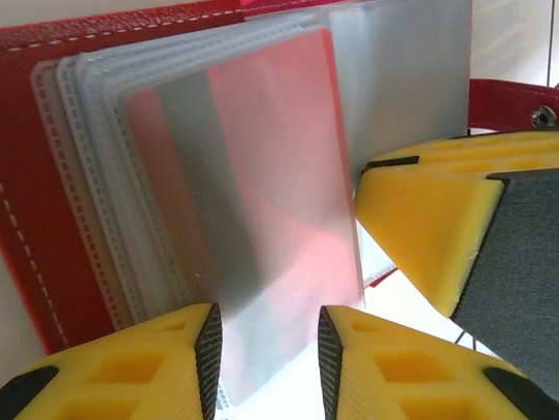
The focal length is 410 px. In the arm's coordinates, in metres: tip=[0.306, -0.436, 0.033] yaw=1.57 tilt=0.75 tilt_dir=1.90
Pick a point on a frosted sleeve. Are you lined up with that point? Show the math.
Frosted sleeve: at (245, 234)
Where the gripper would land if it went straight down: (247, 308)
Offset right in the image ≈ 0.000 m
Offset up in the image ≈ 0.019 m
Image right, in the arm's axes = (cos(yaw), sin(yaw)) = (cos(1.57), sin(1.57)) = (0.001, 1.000)
Image up, in the arm's axes = (-sin(yaw), cos(yaw)) = (-1.000, 0.001)
Move = offset right × image right + offset up × image up = 0.000 × (0.001, 1.000) + 0.019 × (-1.000, 0.001) = (-0.019, 0.000) m
New position = tip + move = (0.306, -0.436) + (-0.019, 0.000) = (0.287, -0.436) m
Distance to move = √((-0.019)² + 0.000²) = 0.019 m
Lined up (within 0.02 m)? 0.019 < 0.02, so yes
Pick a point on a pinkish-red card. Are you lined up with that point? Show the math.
Pinkish-red card: at (287, 131)
Where the gripper would land if it went straight down: (247, 308)
Offset right in the image ≈ 0.012 m
Offset up in the image ≈ 0.042 m
Image right, in the arm's axes = (cos(yaw), sin(yaw)) = (cos(1.57), sin(1.57)) = (0.001, 1.000)
Image up, in the arm's axes = (-sin(yaw), cos(yaw)) = (-1.000, 0.001)
Move = offset right × image right + offset up × image up = 0.012 × (0.001, 1.000) + 0.042 × (-1.000, 0.001) = (-0.042, 0.012) m
New position = tip + move = (0.306, -0.436) + (-0.042, 0.012) = (0.264, -0.424) m
Distance to move = √((-0.042)² + 0.012²) = 0.044 m
Lined up (within 0.02 m)? 0.044 ≥ 0.02, so no
